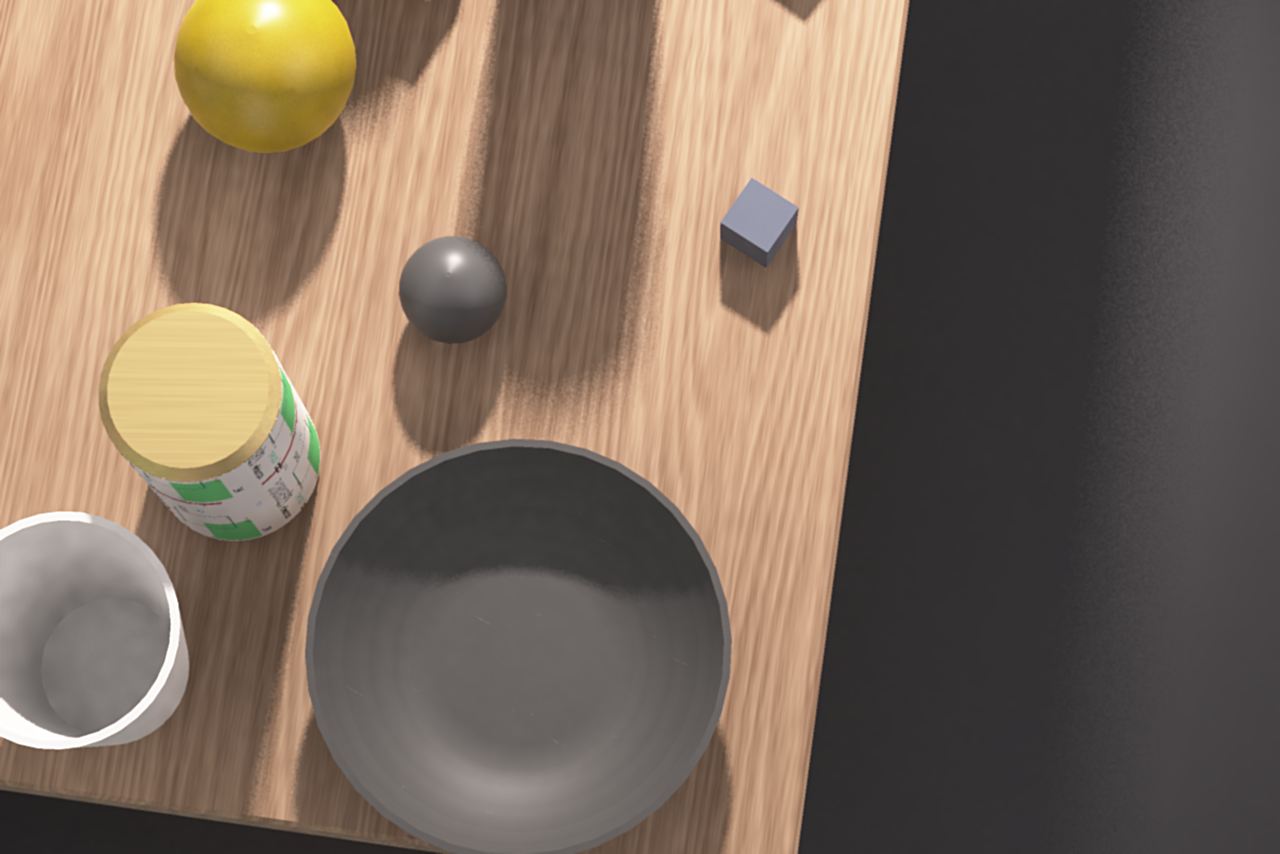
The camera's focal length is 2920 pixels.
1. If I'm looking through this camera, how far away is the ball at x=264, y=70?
44.4 in.
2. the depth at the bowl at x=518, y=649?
44.9 in.
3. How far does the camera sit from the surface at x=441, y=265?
44.7 in.
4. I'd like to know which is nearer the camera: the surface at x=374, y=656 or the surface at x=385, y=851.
The surface at x=374, y=656.
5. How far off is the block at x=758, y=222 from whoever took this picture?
45.6 in.
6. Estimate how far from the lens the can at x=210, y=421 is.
41.0 in.
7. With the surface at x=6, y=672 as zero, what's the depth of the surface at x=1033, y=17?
41.0 in.
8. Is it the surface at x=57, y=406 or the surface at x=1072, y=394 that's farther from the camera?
The surface at x=1072, y=394.
